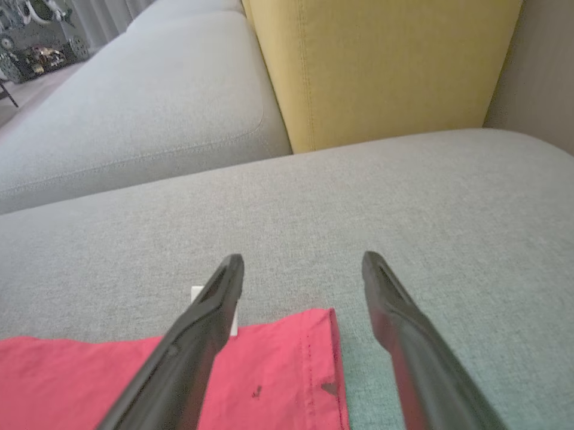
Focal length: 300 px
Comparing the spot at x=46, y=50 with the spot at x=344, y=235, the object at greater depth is the spot at x=46, y=50.
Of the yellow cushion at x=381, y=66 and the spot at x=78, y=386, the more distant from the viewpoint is the yellow cushion at x=381, y=66.
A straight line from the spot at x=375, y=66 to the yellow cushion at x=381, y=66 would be 0.3 inches long.
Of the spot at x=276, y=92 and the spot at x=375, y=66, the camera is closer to the spot at x=375, y=66.
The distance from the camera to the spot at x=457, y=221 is 8.9 inches.
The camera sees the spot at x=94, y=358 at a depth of 6.7 inches.
